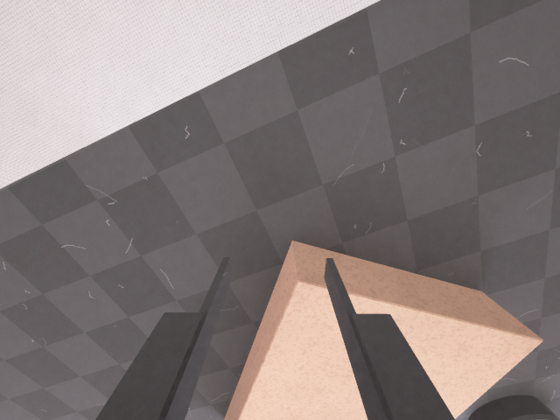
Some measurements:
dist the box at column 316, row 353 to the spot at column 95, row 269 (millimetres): 183
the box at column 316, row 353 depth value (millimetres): 136
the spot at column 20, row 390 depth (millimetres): 221
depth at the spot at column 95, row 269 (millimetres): 164
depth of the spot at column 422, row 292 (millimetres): 143
